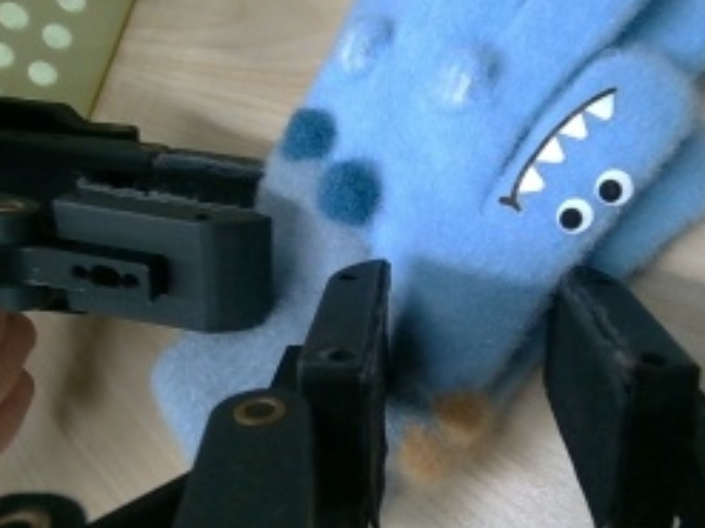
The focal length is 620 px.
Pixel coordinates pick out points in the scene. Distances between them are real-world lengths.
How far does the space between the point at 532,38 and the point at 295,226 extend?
62 mm

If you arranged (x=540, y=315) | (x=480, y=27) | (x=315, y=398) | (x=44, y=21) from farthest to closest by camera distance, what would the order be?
(x=44, y=21), (x=480, y=27), (x=540, y=315), (x=315, y=398)

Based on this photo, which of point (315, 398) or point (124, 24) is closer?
point (315, 398)

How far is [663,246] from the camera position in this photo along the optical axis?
0.100m

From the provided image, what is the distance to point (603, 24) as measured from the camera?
97 mm

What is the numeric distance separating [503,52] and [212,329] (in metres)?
0.076

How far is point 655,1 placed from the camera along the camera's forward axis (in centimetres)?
10.0

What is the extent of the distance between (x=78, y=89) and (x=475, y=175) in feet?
0.675

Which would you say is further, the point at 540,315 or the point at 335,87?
the point at 335,87

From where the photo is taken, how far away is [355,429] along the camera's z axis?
0.228 feet

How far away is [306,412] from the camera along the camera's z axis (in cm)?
6.7

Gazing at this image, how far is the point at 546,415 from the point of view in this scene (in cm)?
10.7

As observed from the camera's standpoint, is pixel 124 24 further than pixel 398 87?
Yes

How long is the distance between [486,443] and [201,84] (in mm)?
157

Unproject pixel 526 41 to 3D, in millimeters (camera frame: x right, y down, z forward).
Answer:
(30, -38, 104)

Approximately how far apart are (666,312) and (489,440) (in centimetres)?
4.0

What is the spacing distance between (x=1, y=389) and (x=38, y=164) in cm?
6.5

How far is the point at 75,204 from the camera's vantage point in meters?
0.121

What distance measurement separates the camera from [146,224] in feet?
0.391

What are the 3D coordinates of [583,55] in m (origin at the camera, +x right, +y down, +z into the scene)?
(0.038, -0.034, 0.099)

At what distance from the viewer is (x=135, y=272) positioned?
0.394 feet

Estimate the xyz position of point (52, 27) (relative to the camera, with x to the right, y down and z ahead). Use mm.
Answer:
(-112, -89, 243)

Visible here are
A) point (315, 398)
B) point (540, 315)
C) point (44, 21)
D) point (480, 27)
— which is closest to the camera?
point (315, 398)
